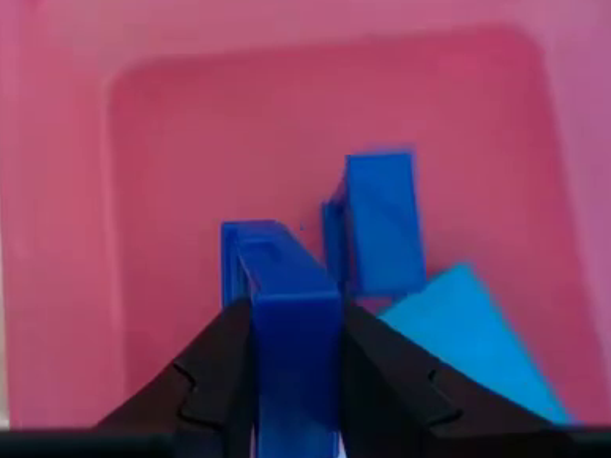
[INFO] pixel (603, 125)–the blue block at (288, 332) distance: 164 millimeters
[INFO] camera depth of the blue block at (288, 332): 91 millimeters
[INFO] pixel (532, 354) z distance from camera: 187 millimeters
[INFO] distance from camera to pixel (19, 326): 172 millimeters
